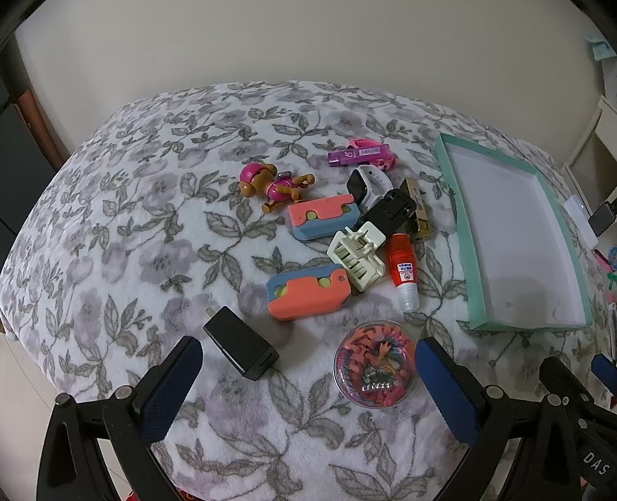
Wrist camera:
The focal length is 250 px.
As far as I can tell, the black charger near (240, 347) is 163 millimeters from the camera.
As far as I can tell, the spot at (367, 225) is 209 millimeters from the camera.
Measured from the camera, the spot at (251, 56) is 454 millimeters away.
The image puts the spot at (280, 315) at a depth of 199 millimeters.
